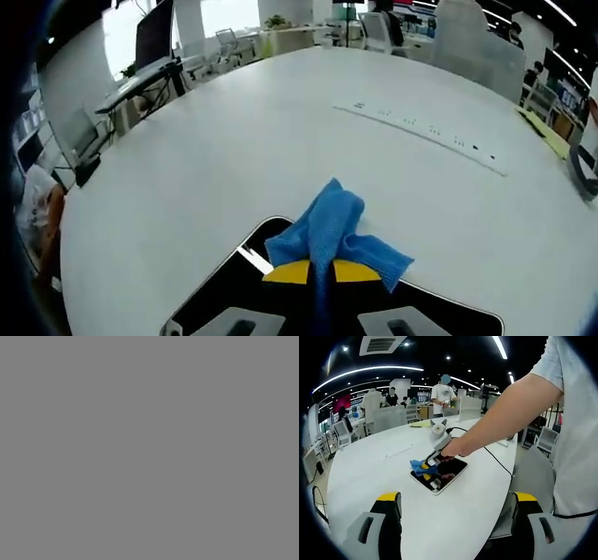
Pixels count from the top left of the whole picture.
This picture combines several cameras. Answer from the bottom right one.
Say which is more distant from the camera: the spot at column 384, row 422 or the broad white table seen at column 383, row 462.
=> the spot at column 384, row 422
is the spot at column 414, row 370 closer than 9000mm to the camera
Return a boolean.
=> true
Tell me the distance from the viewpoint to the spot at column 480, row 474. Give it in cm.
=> ~42.4cm
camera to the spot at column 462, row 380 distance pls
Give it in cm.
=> ~476.5cm
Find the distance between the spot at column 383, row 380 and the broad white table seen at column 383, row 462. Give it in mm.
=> ~6363mm
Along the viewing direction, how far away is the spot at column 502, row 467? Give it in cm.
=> ~47.7cm
